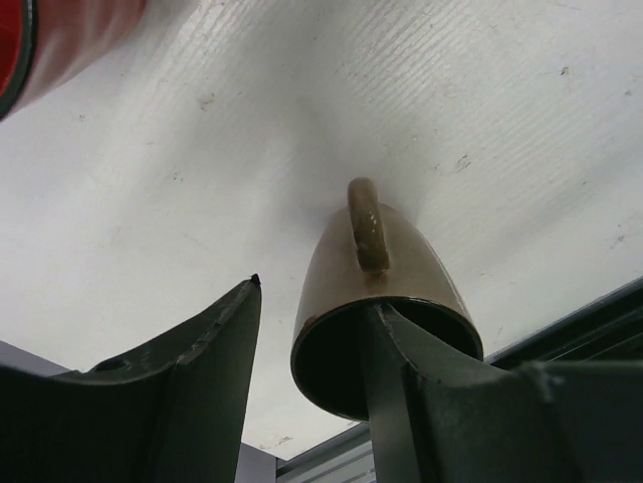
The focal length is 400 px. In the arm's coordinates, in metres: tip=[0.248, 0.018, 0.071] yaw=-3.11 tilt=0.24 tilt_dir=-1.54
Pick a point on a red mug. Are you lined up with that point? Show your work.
Red mug: at (50, 37)
Where the gripper would land: (306, 291)
Offset right in the picture ≈ -0.050 m
Offset up in the picture ≈ 0.089 m
Picture right, in the arm's axes = (cos(yaw), sin(yaw)) = (cos(-3.11), sin(-3.11)) = (-1.000, -0.032)
Picture up, in the arm's axes = (-sin(yaw), cos(yaw)) = (0.032, -1.000)
Move = offset right × picture right + offset up × picture up = -0.050 × (-1.000, -0.032) + 0.089 × (0.032, -1.000) = (0.053, -0.087) m
Goal = tip + move = (0.248, 0.018) + (0.053, -0.087) = (0.301, -0.069) m
Length of the move = √(0.053² + (-0.087)²) = 0.102 m
Lined up (within 0.02 m)? 0.102 ≥ 0.02, so no
